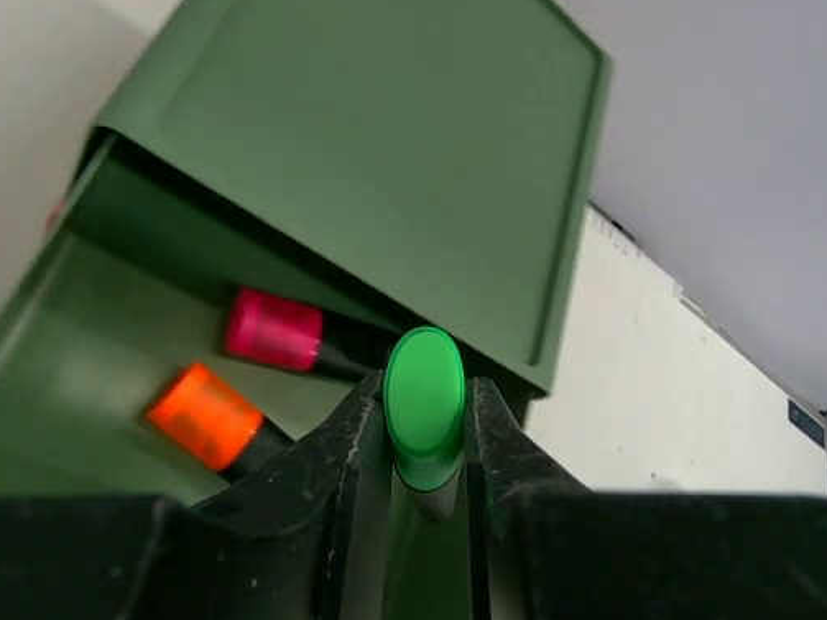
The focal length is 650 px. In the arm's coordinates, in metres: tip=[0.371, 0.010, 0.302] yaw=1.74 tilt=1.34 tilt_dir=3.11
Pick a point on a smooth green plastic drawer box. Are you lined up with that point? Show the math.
Smooth green plastic drawer box: at (369, 114)
Going straight down, the gripper lands at: (303, 431)
Error right in the image ≈ 0.011 m
Error up in the image ≈ 0.118 m
Image right, in the arm's axes = (cos(yaw), sin(yaw)) = (cos(1.74), sin(1.74)) = (-0.168, 0.986)
Image up, in the arm's axes = (-sin(yaw), cos(yaw)) = (-0.986, -0.168)
Move = error right × image right + error up × image up = 0.011 × (-0.168, 0.986) + 0.118 × (-0.986, -0.168) = (-0.118, -0.009) m
Target = tip + move = (0.371, 0.010) + (-0.118, -0.009) = (0.253, 0.001) m
Distance to move = √((-0.118)² + (-0.009)²) = 0.118 m
Lined up (within 0.02 m)? 0.118 ≥ 0.02, so no
